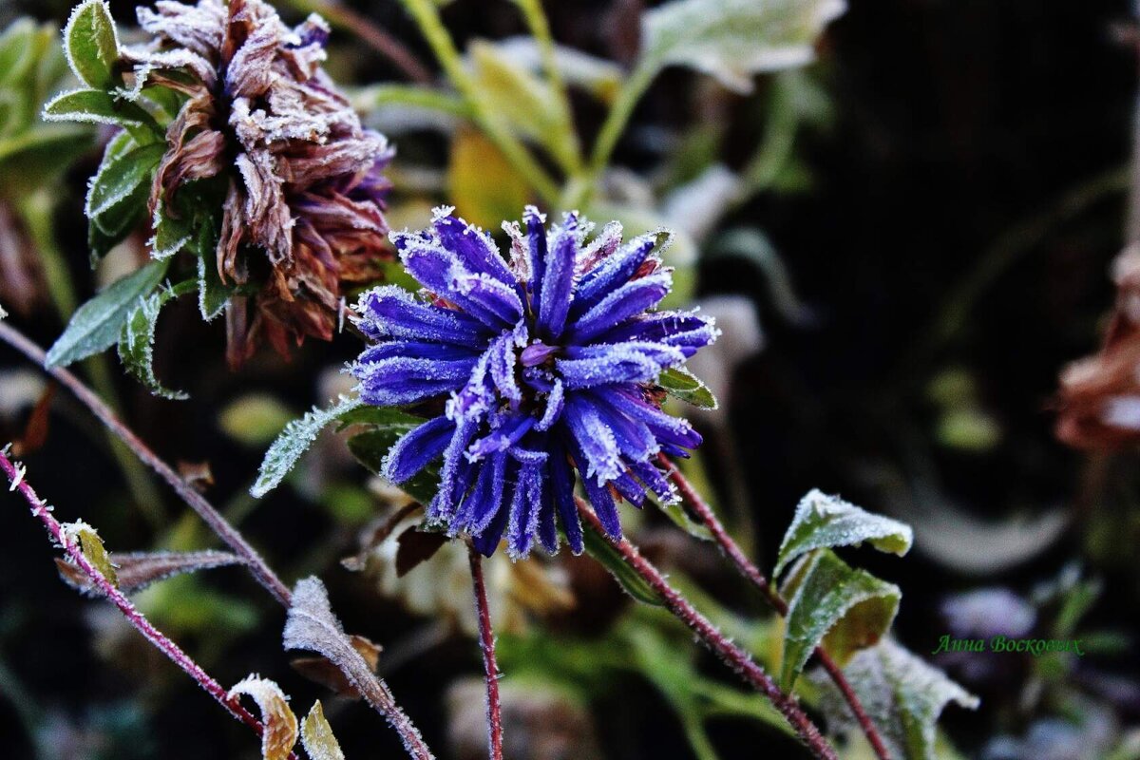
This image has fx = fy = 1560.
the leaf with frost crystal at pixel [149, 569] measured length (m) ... 0.031
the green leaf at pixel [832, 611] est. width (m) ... 0.018
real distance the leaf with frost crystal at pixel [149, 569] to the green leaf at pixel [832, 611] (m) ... 0.117
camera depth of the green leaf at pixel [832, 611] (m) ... 0.265
